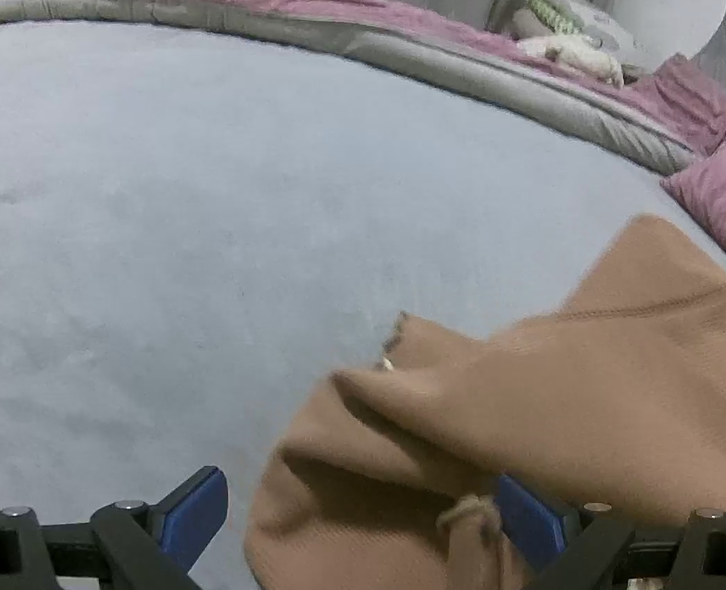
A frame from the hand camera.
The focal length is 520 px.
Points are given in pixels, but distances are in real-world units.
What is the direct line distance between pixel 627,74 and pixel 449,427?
181.4 centimetres
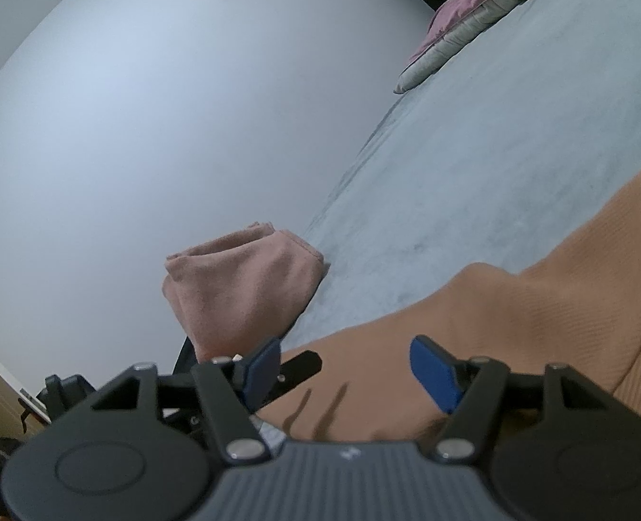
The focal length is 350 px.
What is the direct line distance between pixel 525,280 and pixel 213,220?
148.1 centimetres
